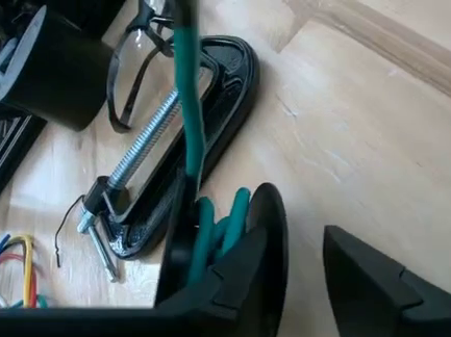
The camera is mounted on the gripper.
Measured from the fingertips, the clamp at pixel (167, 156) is 115 mm away.
